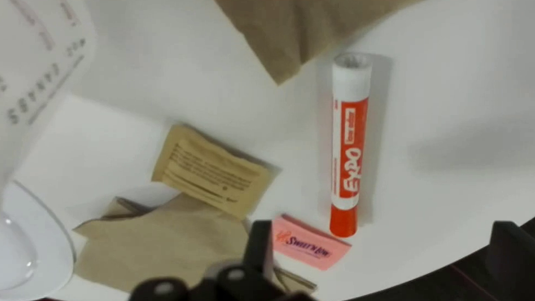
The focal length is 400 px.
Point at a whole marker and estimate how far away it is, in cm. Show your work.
Position in the image: (350, 139)
Opposite edges: (331, 144), (364, 146)
Size in the image = √((364 − 331)² + (146 − 144)²) = 33 px
Physical size ≈ 1.8 cm
Distance from the camera = focal length × physical size ÷ size in the image = 400 × 1.8 ÷ 33 = 21.8 cm
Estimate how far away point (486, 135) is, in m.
0.23
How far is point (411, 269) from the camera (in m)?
0.31
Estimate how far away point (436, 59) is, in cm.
19.6
